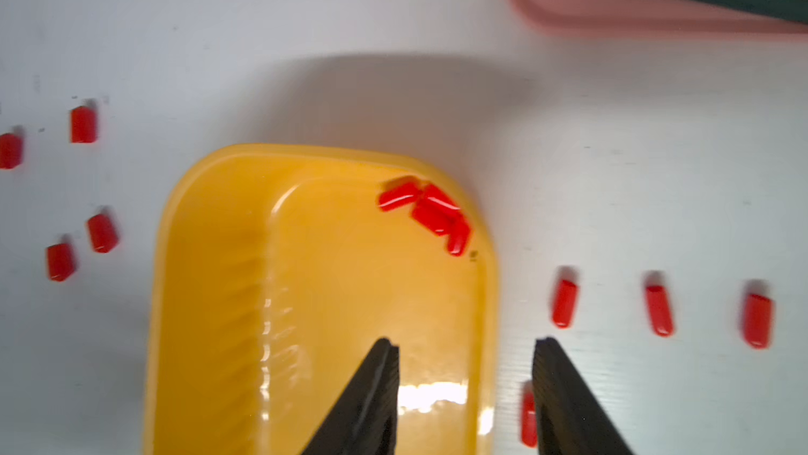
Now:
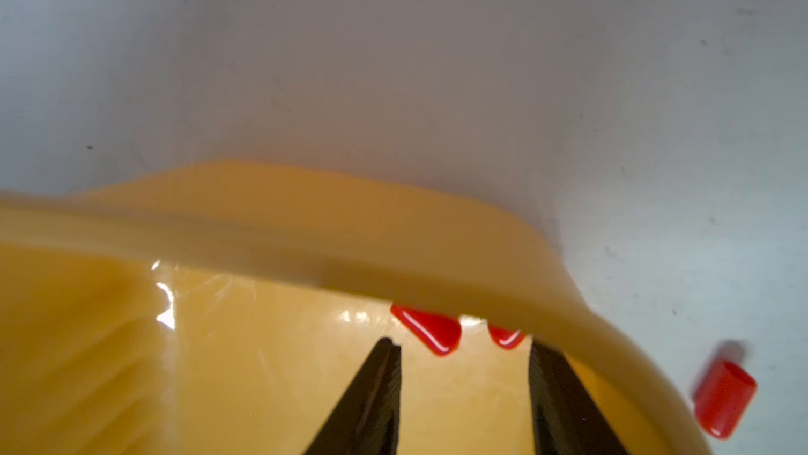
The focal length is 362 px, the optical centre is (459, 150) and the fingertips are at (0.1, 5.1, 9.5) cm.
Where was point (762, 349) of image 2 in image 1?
[587, 272]
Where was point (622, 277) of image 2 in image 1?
[502, 227]
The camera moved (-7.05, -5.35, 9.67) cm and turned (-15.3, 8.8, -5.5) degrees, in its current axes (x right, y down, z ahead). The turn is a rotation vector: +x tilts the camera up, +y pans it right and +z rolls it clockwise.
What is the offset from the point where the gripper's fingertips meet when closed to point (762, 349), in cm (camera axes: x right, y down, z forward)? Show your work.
In image 1: (587, 272)
Lens distortion: small
With the camera's turn undone = (587, 272) rotated by (15.3, -8.8, 5.5) degrees = (515, 176)
Parallax in x = 515 - 762 = -247 px
Pixels from centre = 515 - 459 = 56 px
Depth = (focal length · move right - pixels from centre · move ahead) / parallax = (362 · (-7.05) - 56 · 9.67) / (-247) = (-2552.1 - 541.52) / (-247) = -3093.62 / (-247) = 12.5 cm
Right of the camera ≈ 10.5 cm
Down from the camera ≈ 6.4 cm
From the fingertips = (right, down, depth) - fingertips = (10.5, 6.4, 12.5) - (0.1, 5.1, 9.5) = (10.4, 1.3, 3.0) cm
If I closed now, would that point be between the fingertips? no
